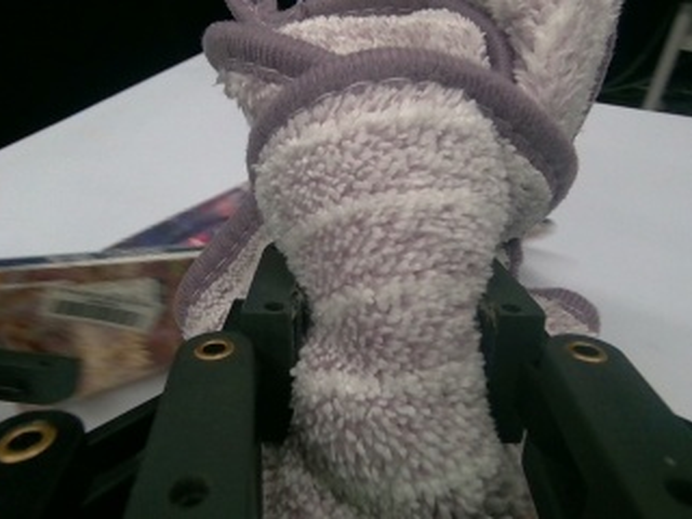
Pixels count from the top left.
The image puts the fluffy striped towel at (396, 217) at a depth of 7.6 cm.
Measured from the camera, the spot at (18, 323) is 18.3 cm away.
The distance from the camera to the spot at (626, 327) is 23.8 cm.
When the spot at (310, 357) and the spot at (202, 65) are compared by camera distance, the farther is the spot at (202, 65).
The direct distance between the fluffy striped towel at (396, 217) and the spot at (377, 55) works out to 2.7 cm.
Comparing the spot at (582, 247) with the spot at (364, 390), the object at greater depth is the spot at (582, 247).
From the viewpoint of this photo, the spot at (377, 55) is 7.7 cm away.
